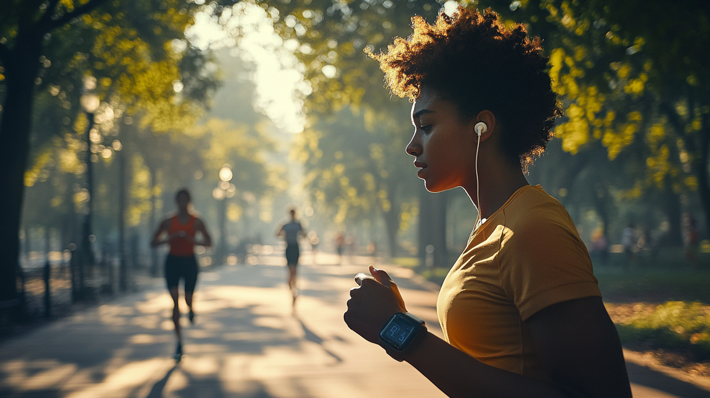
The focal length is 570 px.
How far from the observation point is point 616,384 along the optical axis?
125cm

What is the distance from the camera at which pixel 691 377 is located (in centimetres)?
587

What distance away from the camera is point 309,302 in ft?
43.2

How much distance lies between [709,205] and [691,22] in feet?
22.2

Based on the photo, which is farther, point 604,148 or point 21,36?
point 604,148

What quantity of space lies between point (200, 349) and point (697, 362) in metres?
6.07

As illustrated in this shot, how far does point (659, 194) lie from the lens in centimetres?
3131

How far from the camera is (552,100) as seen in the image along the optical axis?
69.2 inches

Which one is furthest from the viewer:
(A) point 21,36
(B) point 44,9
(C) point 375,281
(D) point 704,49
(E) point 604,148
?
(E) point 604,148

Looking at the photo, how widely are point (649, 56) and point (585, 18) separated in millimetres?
1312

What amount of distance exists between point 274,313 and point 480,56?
401 inches

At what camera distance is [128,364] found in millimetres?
6691

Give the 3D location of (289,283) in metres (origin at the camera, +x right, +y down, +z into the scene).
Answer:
(-1.35, 1.75, 11.76)

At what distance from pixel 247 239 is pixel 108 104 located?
45.7 ft

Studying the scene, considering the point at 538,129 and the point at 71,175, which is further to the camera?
the point at 71,175

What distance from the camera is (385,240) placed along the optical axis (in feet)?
242

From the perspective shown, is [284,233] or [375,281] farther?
[284,233]

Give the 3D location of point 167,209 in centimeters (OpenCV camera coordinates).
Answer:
(-1374, 80, 4147)

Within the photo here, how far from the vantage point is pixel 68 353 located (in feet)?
24.1

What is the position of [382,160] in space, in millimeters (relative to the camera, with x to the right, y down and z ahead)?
(1709, -2418, 35750)

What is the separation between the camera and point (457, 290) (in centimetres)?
151

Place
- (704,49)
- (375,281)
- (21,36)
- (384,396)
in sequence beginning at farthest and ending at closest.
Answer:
(21,36) > (704,49) > (384,396) > (375,281)

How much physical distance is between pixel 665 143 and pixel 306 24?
12150 millimetres
